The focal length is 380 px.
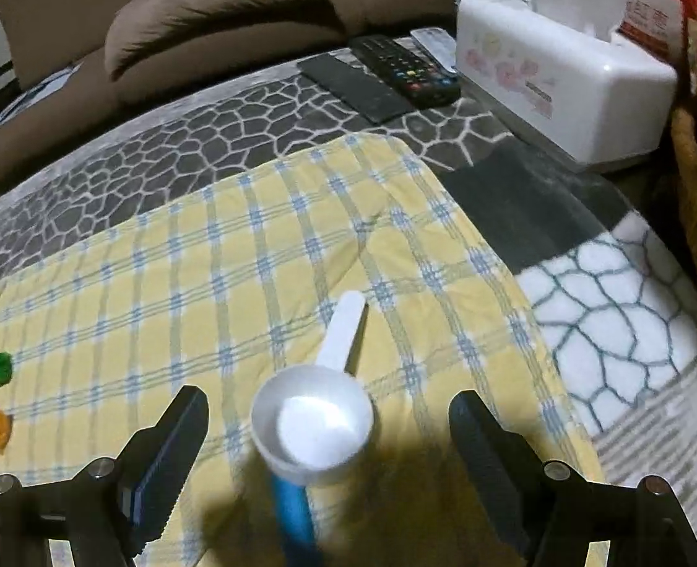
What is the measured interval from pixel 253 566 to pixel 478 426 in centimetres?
10.9

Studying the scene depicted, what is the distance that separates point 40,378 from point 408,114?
1.109 ft

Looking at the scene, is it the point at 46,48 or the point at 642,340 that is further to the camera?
the point at 46,48

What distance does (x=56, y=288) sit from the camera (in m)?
0.231

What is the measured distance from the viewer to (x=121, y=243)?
0.246 metres

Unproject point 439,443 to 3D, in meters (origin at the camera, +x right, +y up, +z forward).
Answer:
(0.038, -0.065, 0.143)

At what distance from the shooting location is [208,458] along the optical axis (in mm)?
151

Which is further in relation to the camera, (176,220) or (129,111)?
(129,111)

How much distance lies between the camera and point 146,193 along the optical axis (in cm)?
28.2

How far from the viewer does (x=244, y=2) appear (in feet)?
1.991

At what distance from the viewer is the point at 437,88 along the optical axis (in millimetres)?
289

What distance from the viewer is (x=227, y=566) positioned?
0.121 metres

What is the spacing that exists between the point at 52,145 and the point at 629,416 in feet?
3.609

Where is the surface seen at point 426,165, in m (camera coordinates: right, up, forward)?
(0.053, 0.080, 0.246)

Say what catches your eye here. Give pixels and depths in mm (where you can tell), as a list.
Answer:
- white scoop (314,426)
- blue stick (303,547): 124 mm

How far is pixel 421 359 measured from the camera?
0.166 m

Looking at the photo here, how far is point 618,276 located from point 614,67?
124 mm

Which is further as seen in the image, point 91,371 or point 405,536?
point 91,371
